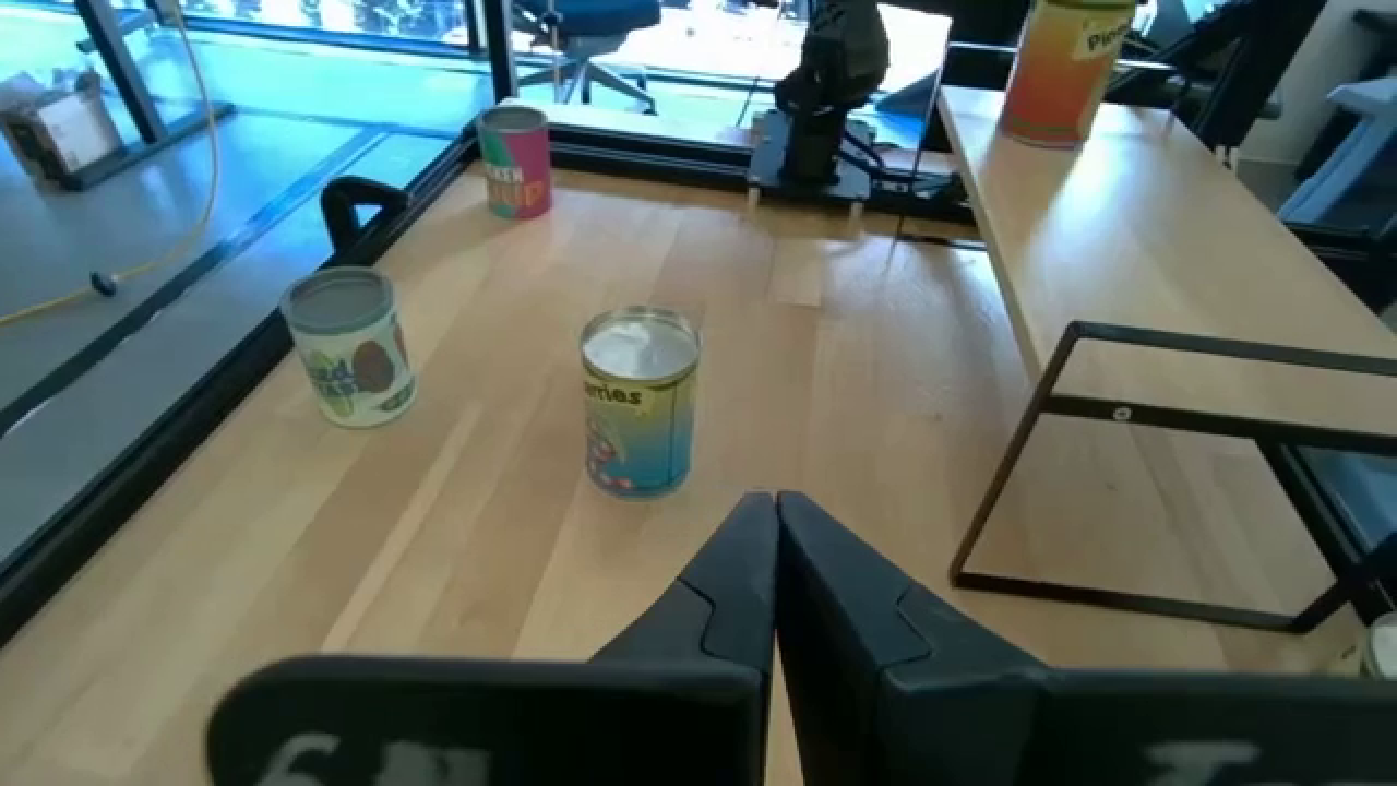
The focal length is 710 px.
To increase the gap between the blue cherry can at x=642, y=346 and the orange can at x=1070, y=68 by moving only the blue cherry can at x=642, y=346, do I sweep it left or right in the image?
left

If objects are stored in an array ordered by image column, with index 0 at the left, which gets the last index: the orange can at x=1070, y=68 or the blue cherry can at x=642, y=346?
the orange can

